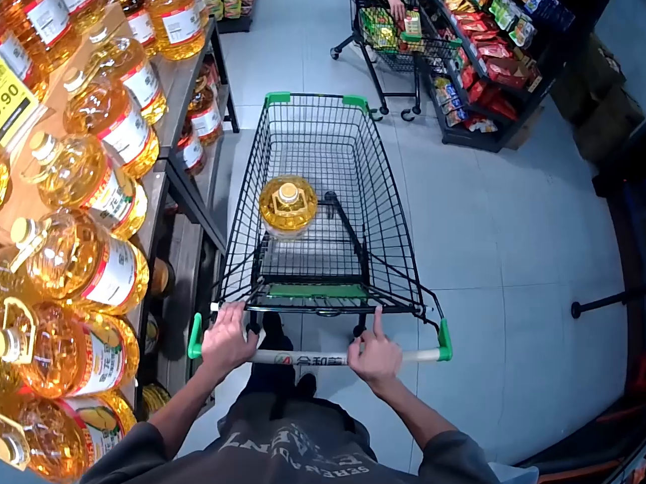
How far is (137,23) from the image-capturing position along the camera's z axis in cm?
71.3

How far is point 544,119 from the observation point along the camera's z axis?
1650 millimetres

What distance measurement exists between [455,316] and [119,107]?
5.744ft

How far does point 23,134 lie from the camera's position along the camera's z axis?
385mm

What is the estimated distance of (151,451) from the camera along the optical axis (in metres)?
0.28

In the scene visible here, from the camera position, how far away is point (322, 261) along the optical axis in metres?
1.15

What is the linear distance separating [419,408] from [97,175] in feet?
2.36

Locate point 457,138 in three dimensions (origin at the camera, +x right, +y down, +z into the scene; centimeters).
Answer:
(95.0, -69.7, 189.0)

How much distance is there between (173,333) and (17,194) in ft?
2.32

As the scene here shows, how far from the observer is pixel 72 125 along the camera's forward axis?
0.46 meters

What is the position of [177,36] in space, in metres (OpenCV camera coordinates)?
(-0.454, -0.693, 0.766)

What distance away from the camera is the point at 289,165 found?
119.1cm

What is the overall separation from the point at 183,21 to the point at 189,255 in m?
0.84

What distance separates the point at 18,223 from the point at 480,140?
240.1cm

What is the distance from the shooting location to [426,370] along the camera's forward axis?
1.49 meters

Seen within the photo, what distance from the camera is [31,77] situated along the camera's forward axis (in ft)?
1.23

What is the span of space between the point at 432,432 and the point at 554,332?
1.94 m

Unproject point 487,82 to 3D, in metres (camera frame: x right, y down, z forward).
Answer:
(1.020, -0.924, 1.451)
